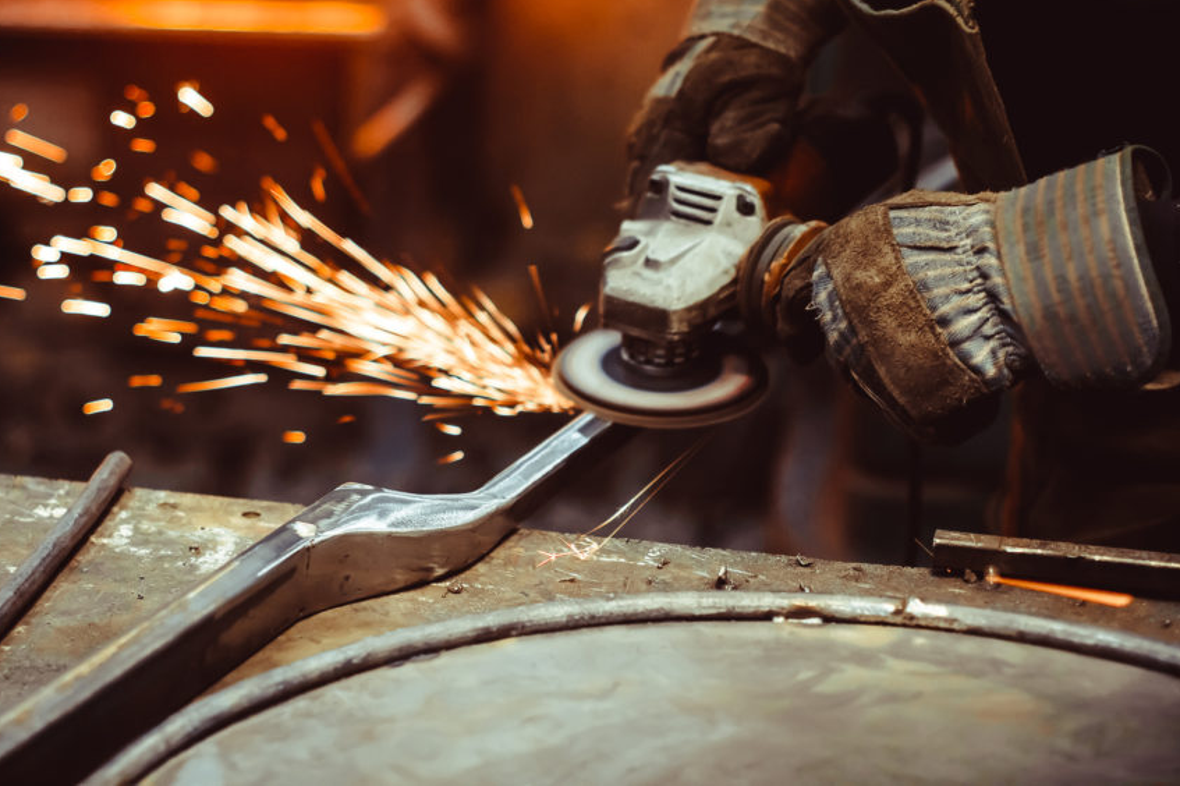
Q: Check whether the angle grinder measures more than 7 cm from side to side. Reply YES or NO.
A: YES
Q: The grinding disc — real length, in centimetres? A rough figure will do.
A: about 13 cm
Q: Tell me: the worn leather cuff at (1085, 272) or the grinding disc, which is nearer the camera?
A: the worn leather cuff
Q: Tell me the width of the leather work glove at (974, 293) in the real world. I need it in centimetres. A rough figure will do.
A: about 12 cm
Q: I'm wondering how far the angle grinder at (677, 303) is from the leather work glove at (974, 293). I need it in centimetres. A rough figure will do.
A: about 18 cm
